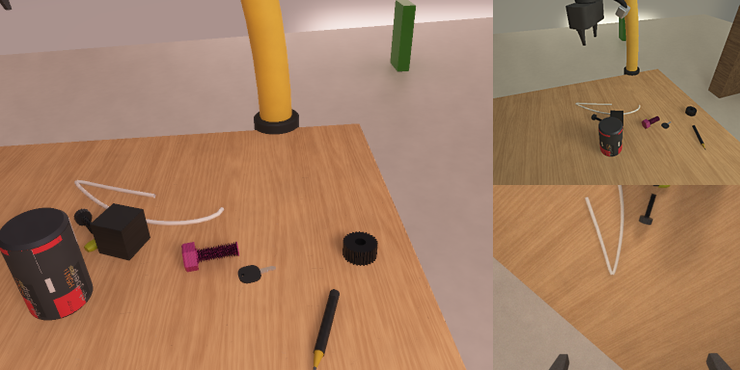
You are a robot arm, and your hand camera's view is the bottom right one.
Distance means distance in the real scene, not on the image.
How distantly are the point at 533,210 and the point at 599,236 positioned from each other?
0.126 metres

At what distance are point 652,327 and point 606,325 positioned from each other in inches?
4.53

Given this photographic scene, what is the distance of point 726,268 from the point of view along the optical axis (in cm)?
42.4

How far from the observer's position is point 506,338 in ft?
5.513

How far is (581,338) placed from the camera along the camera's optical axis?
5.514 ft

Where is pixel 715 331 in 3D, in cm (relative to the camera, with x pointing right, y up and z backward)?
(24.6, -13.5, -51.0)

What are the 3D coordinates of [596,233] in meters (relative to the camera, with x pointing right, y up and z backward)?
(-0.039, 0.084, -0.389)

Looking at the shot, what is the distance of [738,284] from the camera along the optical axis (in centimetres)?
44.3

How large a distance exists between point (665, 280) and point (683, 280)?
1.47 inches

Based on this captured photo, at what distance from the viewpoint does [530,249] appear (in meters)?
0.406

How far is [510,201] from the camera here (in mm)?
362

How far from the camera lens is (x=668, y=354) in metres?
0.551

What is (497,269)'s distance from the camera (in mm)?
1372

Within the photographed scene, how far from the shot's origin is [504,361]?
1.813 m

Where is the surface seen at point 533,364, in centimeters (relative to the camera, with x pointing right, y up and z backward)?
(-74.3, -77.6, -183.6)
